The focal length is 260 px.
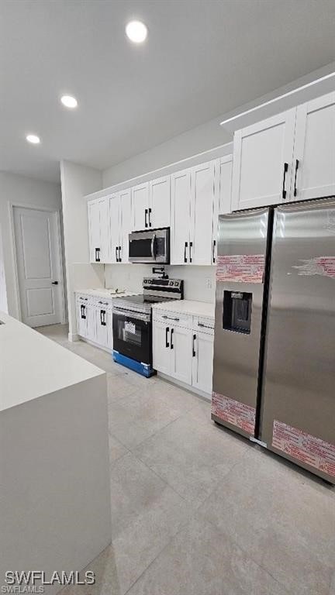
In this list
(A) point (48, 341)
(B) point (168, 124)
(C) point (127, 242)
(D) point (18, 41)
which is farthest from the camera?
(C) point (127, 242)

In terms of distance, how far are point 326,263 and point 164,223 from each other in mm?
2042

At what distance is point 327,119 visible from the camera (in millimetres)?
1582

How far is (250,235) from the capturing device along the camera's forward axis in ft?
6.15

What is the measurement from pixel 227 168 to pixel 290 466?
8.52 ft

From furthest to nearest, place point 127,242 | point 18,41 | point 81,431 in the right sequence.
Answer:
point 127,242
point 18,41
point 81,431

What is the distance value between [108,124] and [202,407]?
135 inches

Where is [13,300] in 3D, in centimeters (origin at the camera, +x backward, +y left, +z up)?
(-503, 303, -5)

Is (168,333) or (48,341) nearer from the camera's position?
(48,341)

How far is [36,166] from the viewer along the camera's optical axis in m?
4.53

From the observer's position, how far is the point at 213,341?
2.35m

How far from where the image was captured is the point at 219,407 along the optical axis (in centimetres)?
221

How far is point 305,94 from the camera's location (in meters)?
1.71

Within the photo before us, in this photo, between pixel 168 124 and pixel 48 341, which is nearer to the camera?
pixel 48 341

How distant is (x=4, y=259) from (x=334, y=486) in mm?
5645

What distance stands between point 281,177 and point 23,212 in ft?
16.4

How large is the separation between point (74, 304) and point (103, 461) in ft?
11.9

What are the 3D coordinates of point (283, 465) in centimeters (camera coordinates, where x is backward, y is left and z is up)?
(-185, -84, -122)

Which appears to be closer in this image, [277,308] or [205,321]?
[277,308]

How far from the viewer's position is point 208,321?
2453mm

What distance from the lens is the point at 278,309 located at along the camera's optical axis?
1780 mm

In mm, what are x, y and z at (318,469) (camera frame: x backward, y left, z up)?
(-1702, -1007, -1146)

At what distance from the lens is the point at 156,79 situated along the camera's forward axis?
2.30 m
